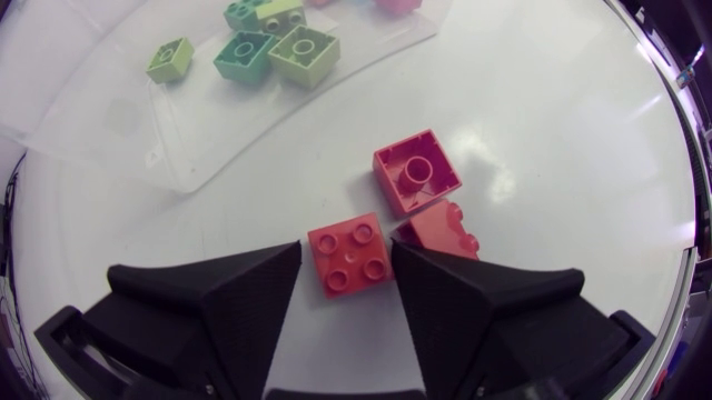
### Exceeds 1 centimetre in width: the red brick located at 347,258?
yes

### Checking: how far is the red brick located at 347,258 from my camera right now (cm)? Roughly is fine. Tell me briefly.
The depth of the red brick located at 347,258 is 10 centimetres.

